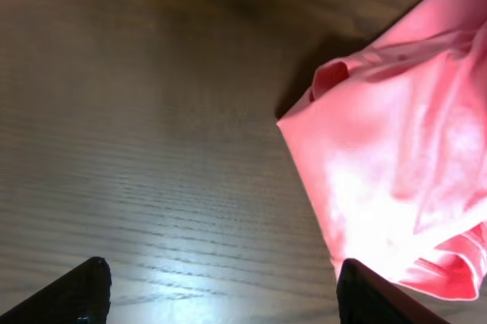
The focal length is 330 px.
<question>How far would the fingers have to move in a straight line to touch the pink fabric located at (411, 127)? Tell me briefly.</question>
<answer>About 0.162m straight-line.</answer>
